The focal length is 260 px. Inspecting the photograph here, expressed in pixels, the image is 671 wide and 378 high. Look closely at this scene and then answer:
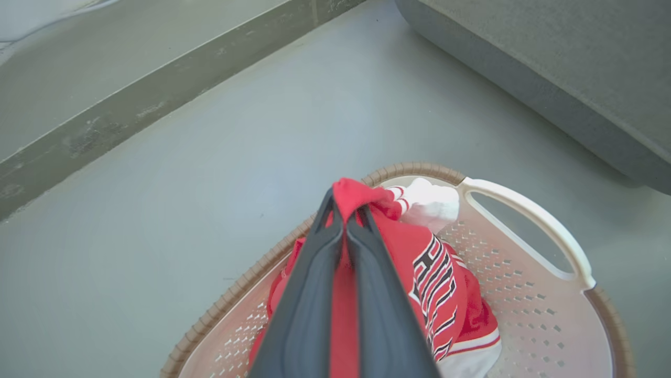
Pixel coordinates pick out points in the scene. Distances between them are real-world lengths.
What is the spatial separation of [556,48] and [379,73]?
25.1 cm

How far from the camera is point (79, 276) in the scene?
1.011 ft

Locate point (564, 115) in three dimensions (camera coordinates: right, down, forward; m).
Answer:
(0.296, -0.083, 0.318)

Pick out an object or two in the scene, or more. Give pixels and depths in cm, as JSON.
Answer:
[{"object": "cream basket", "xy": [542, 215], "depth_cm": 17.0}, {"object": "grey raised ledge", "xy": [131, 100], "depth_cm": 36.8}]

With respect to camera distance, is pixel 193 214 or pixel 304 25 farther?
pixel 304 25

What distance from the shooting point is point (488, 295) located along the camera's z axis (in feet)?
0.859

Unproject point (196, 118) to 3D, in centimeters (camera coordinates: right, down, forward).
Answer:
(-22.8, -10.1, 41.4)

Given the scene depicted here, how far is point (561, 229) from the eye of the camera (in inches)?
6.57

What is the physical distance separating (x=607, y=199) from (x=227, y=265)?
0.529 meters

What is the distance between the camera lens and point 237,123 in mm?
409

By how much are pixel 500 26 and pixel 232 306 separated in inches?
15.94

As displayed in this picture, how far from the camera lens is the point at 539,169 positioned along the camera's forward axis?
14.43 inches

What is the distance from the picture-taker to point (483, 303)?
0.265 metres

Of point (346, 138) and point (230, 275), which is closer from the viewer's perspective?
point (230, 275)

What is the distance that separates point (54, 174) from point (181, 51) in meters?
0.265

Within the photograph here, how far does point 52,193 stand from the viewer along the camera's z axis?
1.175 feet

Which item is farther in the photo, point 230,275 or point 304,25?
point 304,25

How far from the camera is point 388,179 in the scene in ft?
0.673
